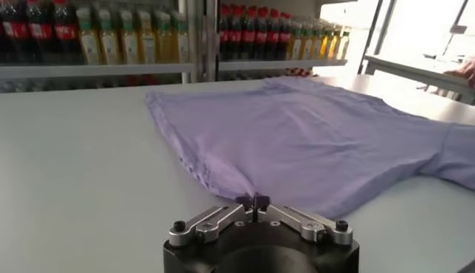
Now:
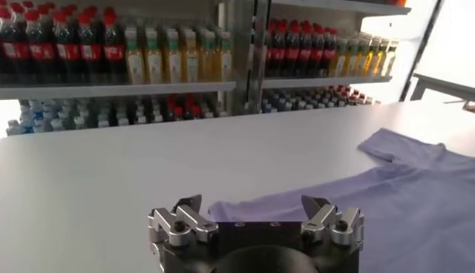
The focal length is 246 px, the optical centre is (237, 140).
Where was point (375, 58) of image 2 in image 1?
[330, 42]
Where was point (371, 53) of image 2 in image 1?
[326, 37]
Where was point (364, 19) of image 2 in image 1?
[322, 6]
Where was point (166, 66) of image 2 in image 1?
[122, 47]
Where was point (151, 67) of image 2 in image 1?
[106, 47]
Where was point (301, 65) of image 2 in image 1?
[259, 48]
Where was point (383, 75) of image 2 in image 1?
[338, 58]
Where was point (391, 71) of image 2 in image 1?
[346, 55]
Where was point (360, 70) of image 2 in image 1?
[316, 53]
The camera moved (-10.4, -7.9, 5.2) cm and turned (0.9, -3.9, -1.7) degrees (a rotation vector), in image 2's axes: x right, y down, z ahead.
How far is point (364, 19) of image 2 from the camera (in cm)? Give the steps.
Same point in image 1: (322, 6)
Lens distortion: small
Corrected for the turn = (322, 6) rotated by (-0.9, 3.9, 1.7) degrees = (344, 10)
Parallax in x = 344 − 364 = -20 px
Pixels from centre = 344 − 237 = 107 px
Depth = (focal length × move right − pixels from centre × move ahead) / parallax = (246 × (-10.4) − 107 × 5.2) / (-20) = (-2558.4 − 556.4) / (-20) = -3114.8 / (-20) = 155.7 cm
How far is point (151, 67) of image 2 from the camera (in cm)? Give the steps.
Same point in image 1: (106, 47)
Lens distortion: small
Corrected for the turn = (106, 47) rotated by (-0.9, 3.9, 1.7) degrees = (130, 51)
Parallax in x = 130 − 151 = -21 px
Pixels from centre = 130 − 237 = -107 px
Depth = (focal length × move right − pixels from centre × move ahead) / parallax = (246 × (-10.4) − (-107) × 5.2) / (-21) = (-2558.4 − (-556.4)) / (-21) = -2002 / (-21) = 95.3 cm
